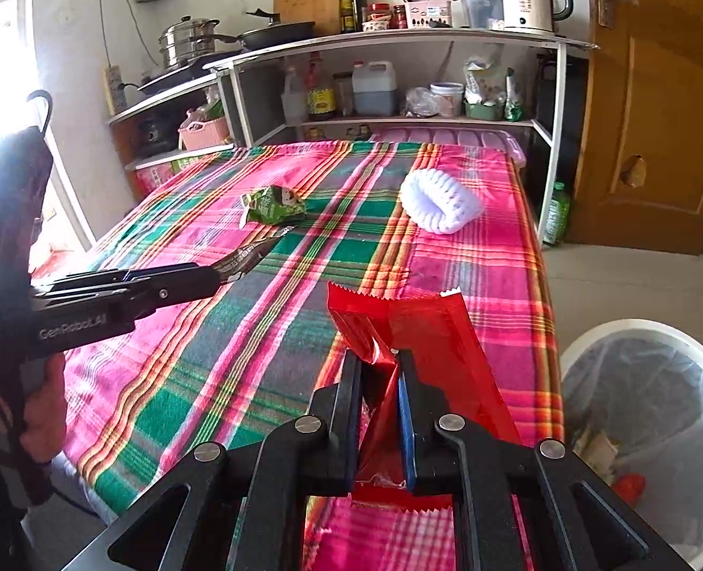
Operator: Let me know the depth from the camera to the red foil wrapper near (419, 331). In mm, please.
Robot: 137 millimeters or so.
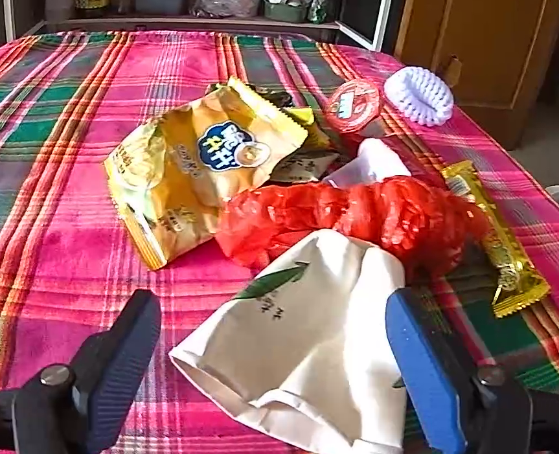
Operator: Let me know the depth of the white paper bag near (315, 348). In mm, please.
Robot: 154 millimeters or so.
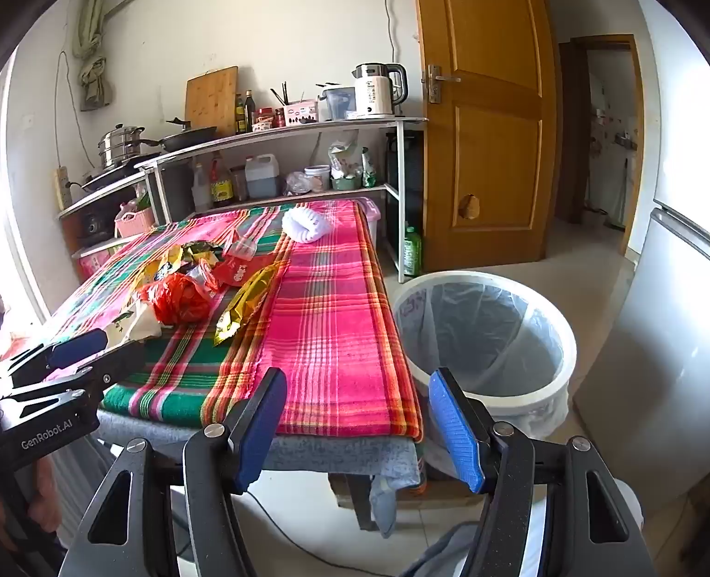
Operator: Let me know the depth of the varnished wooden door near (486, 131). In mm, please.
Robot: 1034 millimeters or so.
